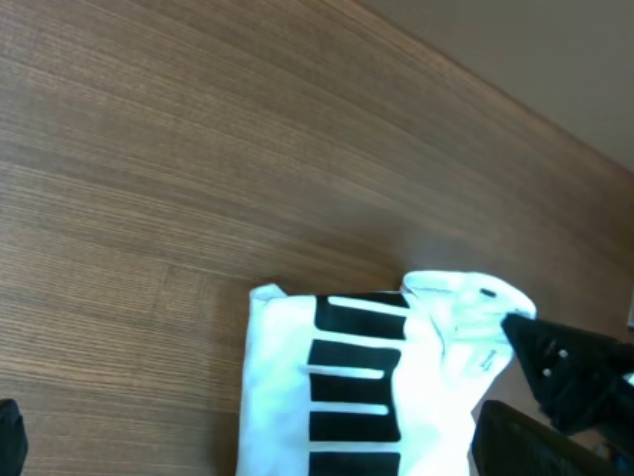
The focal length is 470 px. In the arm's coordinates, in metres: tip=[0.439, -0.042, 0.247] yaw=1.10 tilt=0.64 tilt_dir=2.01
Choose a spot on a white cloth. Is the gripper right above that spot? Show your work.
White cloth: pixel (372, 366)
Spot straight below the gripper: (99, 318)
Error right in the image: about 0.198 m
Error up in the image: about -0.039 m
Image right, in the arm's axes = (cos(yaw), sin(yaw)) = (cos(1.10), sin(1.10)) = (0.454, 0.891)
Image up, in the arm's axes = (-sin(yaw), cos(yaw)) = (-0.891, 0.454)
Move = error right * image right + error up * image up = 0.198 * (0.454, 0.891) + (-0.039) * (-0.891, 0.454) = (0.125, 0.159) m
Goal = tip + move = (0.439, -0.042) + (0.125, 0.159) = (0.564, 0.117) m
Distance to move = sqrt(0.125^2 + 0.159^2) = 0.202 m
Lined up (within 0.02 m)? 0.202 >= 0.02, so no
